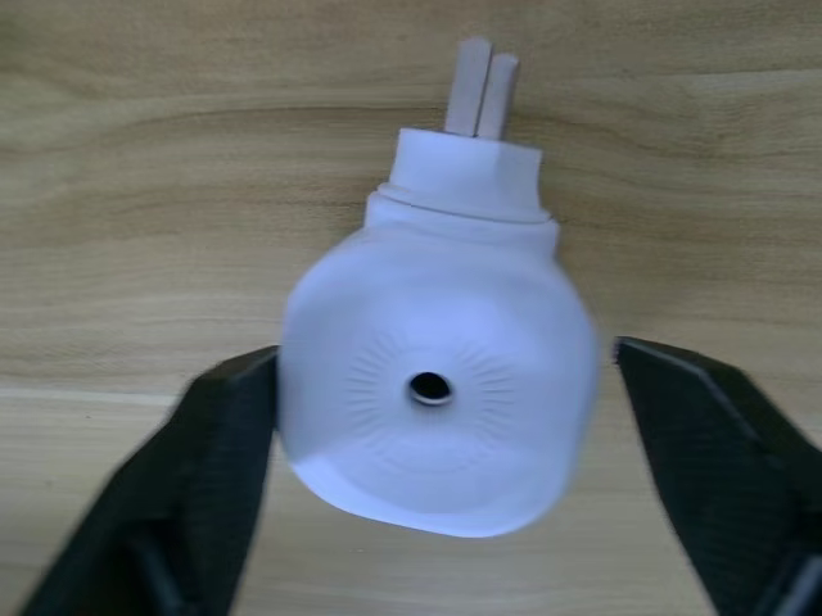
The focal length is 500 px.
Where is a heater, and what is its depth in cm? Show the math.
Pixel: (437, 386)
Edges: (414, 528), (484, 40)
Apparent size = √((484 - 414)² + (528 - 40)²) = 493 px
Actual size ≈ 8.8 cm
Depth = focal length · actual size / apparent size = 500 · 8.8 / 493 = 8.9 cm
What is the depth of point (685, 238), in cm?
10.8
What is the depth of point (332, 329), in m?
0.086
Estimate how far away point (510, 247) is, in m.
0.084
